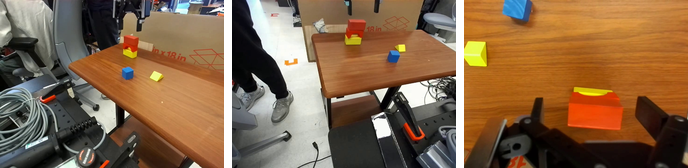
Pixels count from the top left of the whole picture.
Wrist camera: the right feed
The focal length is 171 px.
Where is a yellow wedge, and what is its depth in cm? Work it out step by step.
Location: (474, 53)
Opposite edges: (474, 41), (474, 66)
Size in the image = 66 - 41 = 25 px
Actual size ≈ 4.0 cm
Distance from the camera = focal length * actual size / size in the image = 171 * 4.0 / 25 = 27.4 cm
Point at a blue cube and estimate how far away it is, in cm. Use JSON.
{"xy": [517, 9], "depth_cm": 23.6}
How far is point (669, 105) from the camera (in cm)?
28.1
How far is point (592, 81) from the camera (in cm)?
28.2
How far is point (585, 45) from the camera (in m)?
0.27
